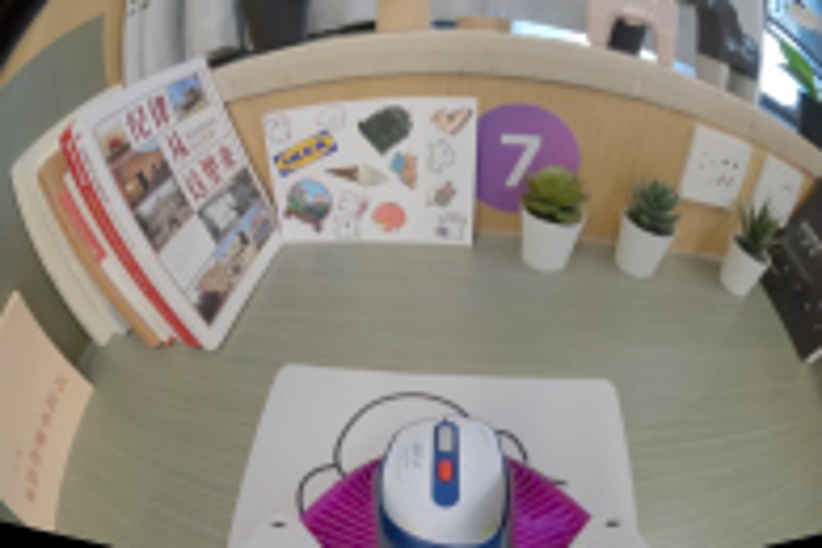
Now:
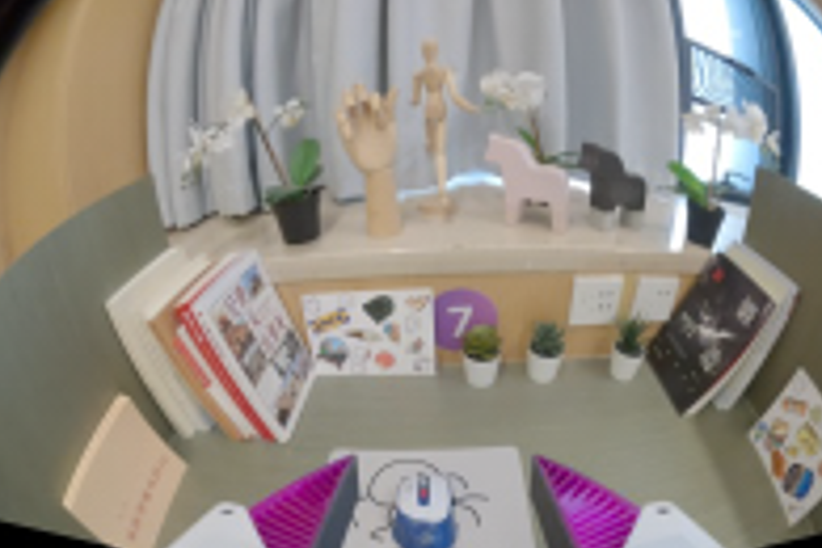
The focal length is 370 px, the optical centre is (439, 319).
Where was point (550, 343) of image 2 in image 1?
[659, 213]
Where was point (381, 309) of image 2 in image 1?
[389, 131]
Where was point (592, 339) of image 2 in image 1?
[699, 228]
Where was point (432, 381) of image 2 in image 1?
[466, 254]
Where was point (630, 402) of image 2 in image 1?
[749, 329]
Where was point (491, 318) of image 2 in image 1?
[569, 160]
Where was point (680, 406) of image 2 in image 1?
[802, 348]
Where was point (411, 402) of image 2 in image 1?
[428, 287]
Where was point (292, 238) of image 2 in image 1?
[264, 44]
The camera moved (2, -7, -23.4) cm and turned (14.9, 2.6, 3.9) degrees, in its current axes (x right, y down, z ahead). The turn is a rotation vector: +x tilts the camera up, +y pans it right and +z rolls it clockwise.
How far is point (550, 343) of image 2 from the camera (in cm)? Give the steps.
Match in image 1: (659, 213)
Lens distortion: too large to triangulate
Depth by eye ≈ 55.9 cm
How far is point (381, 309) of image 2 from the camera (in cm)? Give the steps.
Match in image 1: (389, 131)
Lens distortion: too large to triangulate
Depth by eye ≈ 57.1 cm
